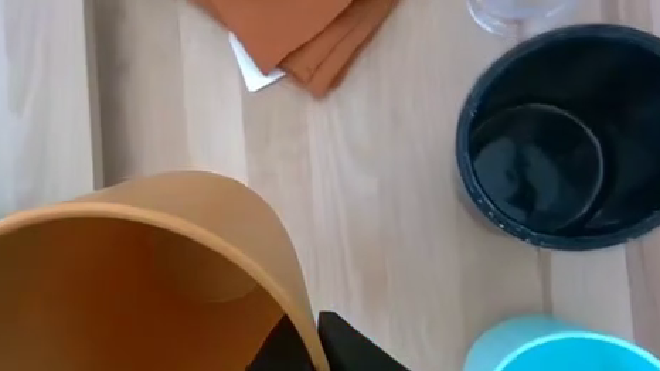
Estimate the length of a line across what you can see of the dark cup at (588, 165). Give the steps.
Physical size ≈ 9.9 cm
Edge pixels: (588, 26), (588, 248)
Size in pixels = 248 - 26 = 222 px
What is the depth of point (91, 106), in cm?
32.9
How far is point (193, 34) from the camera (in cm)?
35.3
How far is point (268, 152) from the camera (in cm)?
33.6
